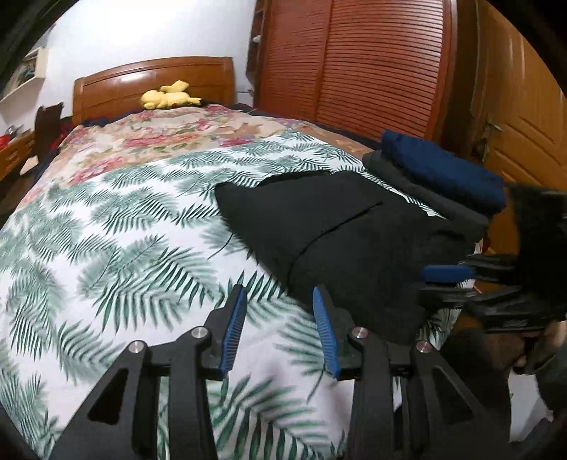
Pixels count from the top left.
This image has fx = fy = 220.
<question>Quick one: depth of the leaf-print bedspread at x=124, y=229 (cm)?</question>
<answer>Estimated at 29.8 cm.</answer>
<question>What is the depth value of the wooden headboard at x=153, y=82 (cm)?</question>
<answer>The camera is 119.8 cm from the wooden headboard at x=153, y=82.</answer>
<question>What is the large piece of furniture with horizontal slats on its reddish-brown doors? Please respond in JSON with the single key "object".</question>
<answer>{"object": "wardrobe"}</answer>
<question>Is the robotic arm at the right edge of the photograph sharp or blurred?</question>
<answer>The robotic arm at the right edge appears blurred.</answer>
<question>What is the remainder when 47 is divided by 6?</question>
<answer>The remainder is five.</answer>
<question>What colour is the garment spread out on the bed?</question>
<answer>The garment spread out on the bed is black.</answer>
<question>Is the louvred wardrobe at x=354, y=63 less than 150 cm from the camera?</question>
<answer>yes</answer>
